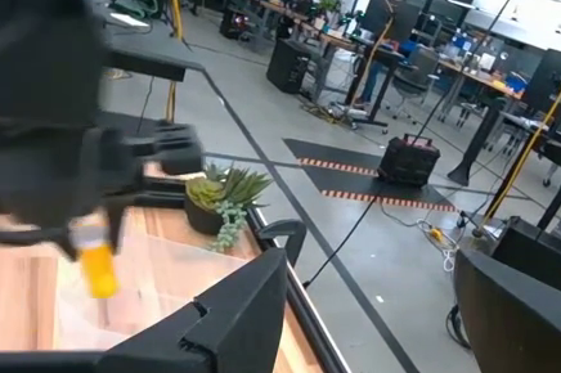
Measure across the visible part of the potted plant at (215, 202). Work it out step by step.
Actual size ≈ 12.3 cm
Edge pixels: (199, 231), (237, 167)
Apparent size = √((237 - 199)² + (231 - 167)²) = 74 px
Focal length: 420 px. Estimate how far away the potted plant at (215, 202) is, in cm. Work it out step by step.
Depth = focal length · actual size / apparent size = 420 · 12.3 / 74 = 69.8 cm
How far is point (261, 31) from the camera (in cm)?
584.1
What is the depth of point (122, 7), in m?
1.283
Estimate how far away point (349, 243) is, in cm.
261.6
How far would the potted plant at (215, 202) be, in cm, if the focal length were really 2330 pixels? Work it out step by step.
Depth = focal length · actual size / apparent size = 2330 · 12.3 / 74 = 387.3 cm
